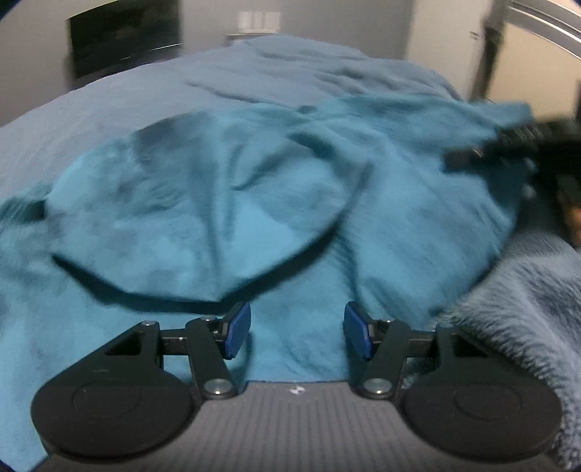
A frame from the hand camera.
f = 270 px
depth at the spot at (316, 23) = 172.9 cm
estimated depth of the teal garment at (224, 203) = 21.0 cm
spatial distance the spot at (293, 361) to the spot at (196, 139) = 21.1 cm
